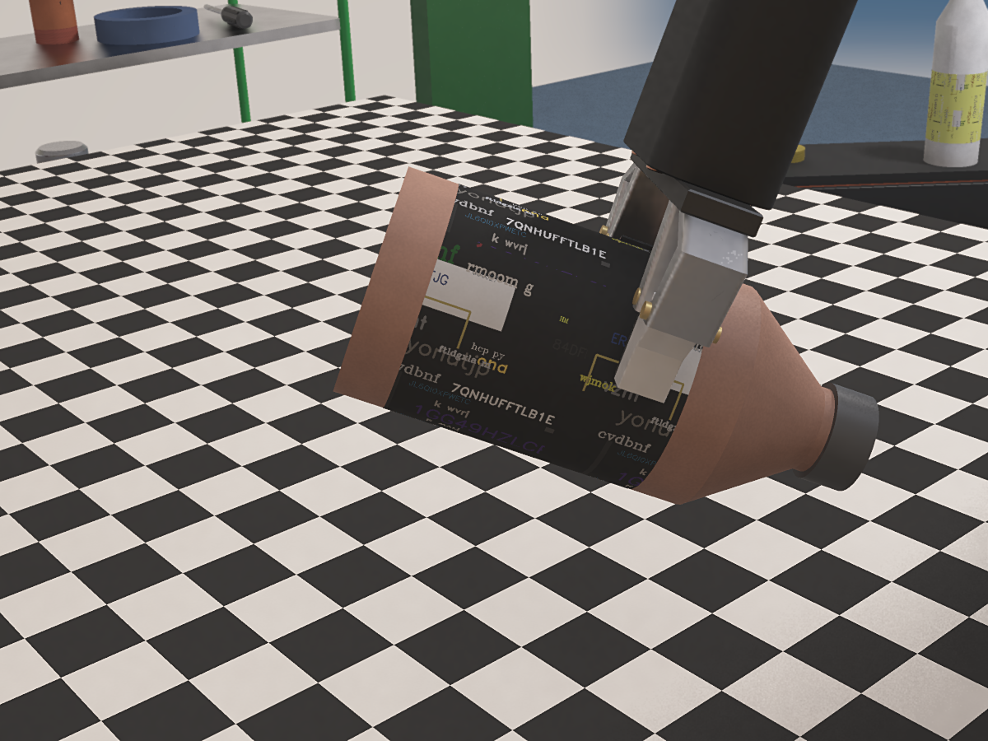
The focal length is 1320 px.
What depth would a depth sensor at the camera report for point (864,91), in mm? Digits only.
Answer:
5477
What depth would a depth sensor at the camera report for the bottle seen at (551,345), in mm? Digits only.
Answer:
351
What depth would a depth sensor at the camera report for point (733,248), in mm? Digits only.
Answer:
319
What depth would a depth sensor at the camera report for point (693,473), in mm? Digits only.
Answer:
366
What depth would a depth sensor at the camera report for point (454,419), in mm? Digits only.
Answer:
368
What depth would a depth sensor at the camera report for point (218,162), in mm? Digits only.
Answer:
1084
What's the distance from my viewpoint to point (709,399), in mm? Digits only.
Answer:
356
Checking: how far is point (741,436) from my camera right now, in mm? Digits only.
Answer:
361
